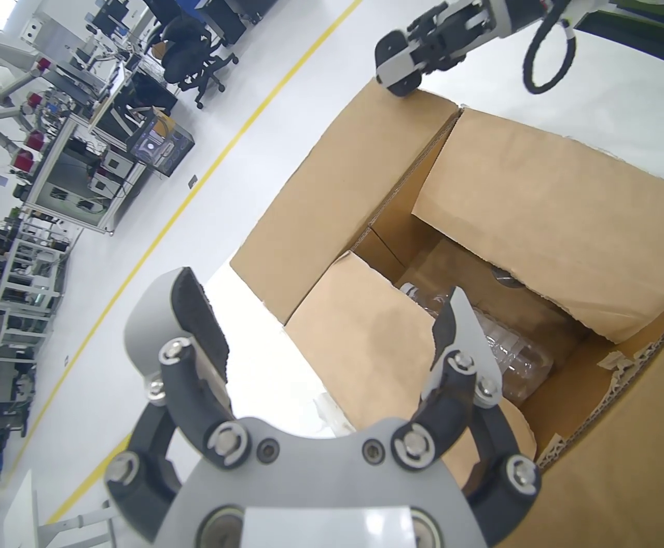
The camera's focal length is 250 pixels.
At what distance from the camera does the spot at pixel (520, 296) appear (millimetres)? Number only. 309
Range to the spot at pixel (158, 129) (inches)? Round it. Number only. 87
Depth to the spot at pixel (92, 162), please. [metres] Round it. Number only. 2.62
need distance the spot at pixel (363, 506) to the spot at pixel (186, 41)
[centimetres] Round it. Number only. 346
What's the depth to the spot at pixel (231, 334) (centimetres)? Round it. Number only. 57
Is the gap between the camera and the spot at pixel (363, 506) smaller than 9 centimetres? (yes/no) Yes
